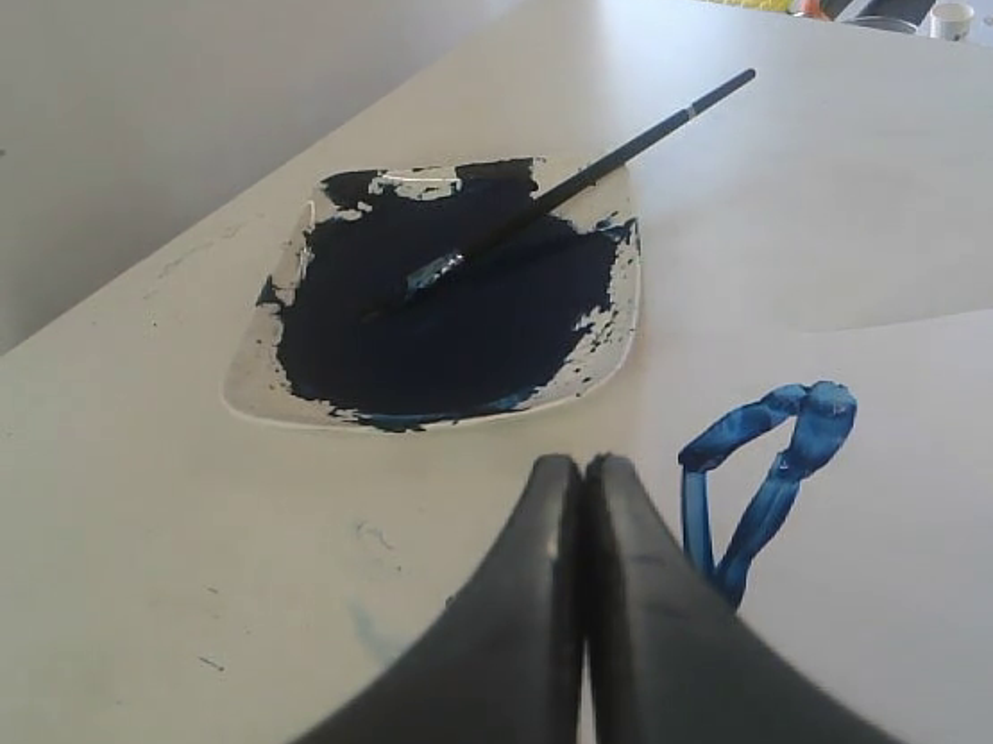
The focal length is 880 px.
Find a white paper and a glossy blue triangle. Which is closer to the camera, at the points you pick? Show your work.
White paper: pixel (913, 576), depth ~ 37.1 cm
Glossy blue triangle: pixel (768, 476), depth ~ 42.1 cm
Comparison: 37.1 < 42.1
Answer: white paper
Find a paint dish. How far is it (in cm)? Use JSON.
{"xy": [260, 388], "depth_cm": 48.3}
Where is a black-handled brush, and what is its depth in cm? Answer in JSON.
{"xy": [573, 185], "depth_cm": 60.2}
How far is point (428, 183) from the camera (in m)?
0.618
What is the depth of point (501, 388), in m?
0.474
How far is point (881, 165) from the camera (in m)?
0.603
